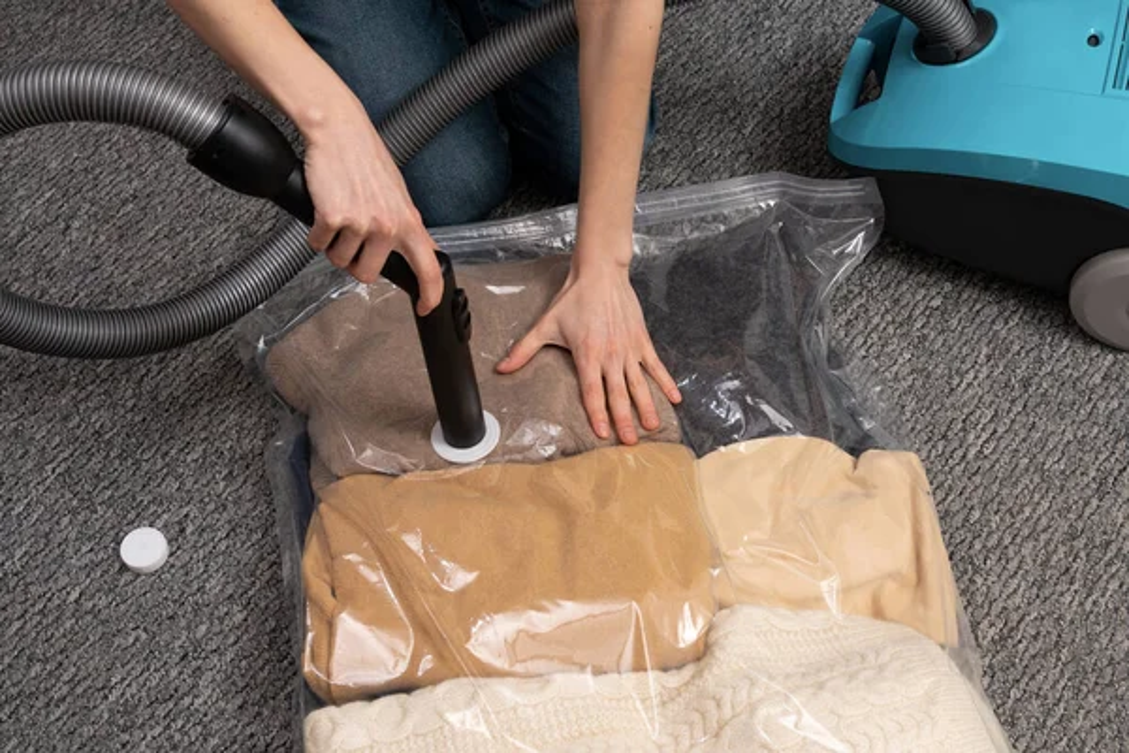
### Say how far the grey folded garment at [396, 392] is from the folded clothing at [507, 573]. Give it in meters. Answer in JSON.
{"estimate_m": 0.232}

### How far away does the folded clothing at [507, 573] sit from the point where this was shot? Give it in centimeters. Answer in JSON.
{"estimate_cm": 160.6}

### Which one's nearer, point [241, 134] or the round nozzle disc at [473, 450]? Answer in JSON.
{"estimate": "point [241, 134]"}

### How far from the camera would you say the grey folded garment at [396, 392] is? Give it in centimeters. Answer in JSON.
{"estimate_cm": 173.4}

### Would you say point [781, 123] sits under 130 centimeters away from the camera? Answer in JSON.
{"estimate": false}

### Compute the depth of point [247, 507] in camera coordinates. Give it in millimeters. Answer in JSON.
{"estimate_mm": 1831}

